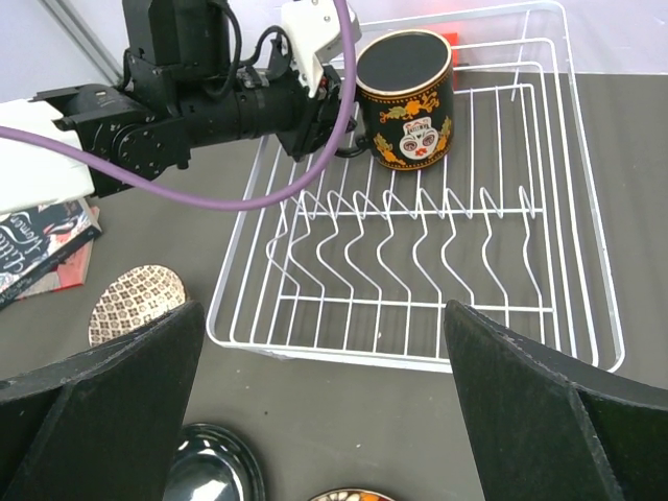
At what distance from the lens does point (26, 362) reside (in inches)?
19.97

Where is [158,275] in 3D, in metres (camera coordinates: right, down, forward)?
(-0.196, 0.024, 0.453)

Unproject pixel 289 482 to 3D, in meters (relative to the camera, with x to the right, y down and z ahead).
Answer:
(-0.041, 0.211, 0.374)

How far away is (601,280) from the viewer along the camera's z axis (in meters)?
0.395

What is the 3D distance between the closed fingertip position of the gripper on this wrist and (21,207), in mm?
235

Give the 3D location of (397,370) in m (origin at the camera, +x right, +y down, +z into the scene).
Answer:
(0.062, 0.114, 0.400)

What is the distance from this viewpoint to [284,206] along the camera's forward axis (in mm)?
525

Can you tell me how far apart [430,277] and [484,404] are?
332 mm

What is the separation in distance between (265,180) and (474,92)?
304 millimetres

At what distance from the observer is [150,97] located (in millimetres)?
308

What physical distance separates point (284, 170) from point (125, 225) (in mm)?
243

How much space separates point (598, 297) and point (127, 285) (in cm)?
49.0

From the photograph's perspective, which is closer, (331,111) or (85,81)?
(331,111)

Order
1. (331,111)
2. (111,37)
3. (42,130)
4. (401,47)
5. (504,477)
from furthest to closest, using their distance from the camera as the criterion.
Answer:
1. (111,37)
2. (401,47)
3. (331,111)
4. (42,130)
5. (504,477)

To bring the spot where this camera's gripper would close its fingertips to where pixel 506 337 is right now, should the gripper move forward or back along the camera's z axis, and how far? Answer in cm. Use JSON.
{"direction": "back", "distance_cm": 4.3}

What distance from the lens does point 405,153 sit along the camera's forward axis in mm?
466

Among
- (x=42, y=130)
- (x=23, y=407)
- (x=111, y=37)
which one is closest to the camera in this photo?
(x=23, y=407)

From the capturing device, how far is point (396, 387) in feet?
1.288

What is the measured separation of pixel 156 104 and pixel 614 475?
336mm

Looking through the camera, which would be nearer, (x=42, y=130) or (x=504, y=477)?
(x=504, y=477)

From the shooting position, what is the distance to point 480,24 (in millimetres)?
517

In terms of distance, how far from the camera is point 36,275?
55.6 centimetres

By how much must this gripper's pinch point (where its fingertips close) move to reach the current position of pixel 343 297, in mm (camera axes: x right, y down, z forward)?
(15, 28, 298)

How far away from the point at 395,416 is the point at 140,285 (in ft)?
1.006

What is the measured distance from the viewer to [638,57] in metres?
0.492

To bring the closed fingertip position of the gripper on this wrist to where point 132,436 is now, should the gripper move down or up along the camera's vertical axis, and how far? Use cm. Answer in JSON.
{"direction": "down", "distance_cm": 2.2}

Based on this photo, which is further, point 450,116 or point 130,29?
point 450,116
